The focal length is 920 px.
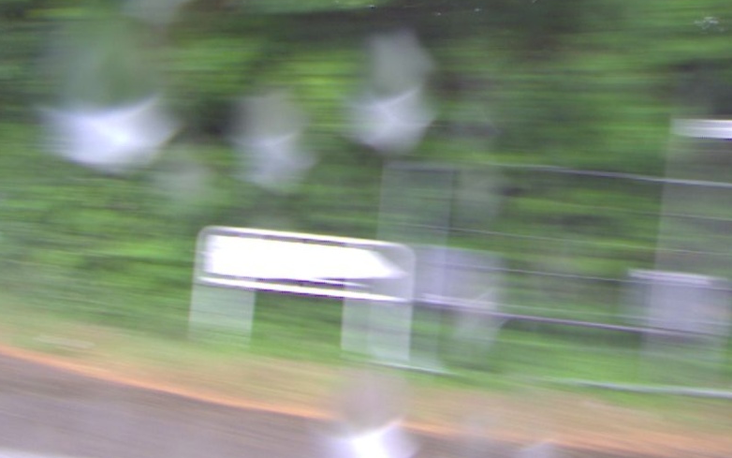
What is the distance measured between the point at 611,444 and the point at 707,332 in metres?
1.83

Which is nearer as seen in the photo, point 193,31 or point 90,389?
point 90,389

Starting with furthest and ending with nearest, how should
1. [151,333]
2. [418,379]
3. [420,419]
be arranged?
[151,333], [418,379], [420,419]

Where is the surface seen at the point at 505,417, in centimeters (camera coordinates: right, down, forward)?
(114, 148, 740)

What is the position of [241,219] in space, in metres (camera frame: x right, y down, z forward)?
(-1.09, -0.08, 8.63)

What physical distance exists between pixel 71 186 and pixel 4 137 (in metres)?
1.03

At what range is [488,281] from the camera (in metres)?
8.32

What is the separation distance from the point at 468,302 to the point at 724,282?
2386 mm

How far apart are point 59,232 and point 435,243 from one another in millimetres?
4188

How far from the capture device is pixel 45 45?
997cm

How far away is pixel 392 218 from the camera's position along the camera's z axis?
8.35 metres

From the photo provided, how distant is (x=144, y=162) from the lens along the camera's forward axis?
9.42m

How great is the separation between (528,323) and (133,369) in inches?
137

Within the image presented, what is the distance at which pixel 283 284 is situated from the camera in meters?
8.37

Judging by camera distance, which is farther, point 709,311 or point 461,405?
point 709,311

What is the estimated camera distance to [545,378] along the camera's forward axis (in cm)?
788

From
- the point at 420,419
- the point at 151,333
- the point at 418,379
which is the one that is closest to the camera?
the point at 420,419

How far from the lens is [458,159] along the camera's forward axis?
797 centimetres

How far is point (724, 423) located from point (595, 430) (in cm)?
126

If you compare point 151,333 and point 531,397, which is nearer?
point 531,397

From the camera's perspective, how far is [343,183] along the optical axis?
8.35 m

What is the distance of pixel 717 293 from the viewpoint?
26.9ft

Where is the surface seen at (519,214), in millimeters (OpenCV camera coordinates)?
(1457, -138, 8658)
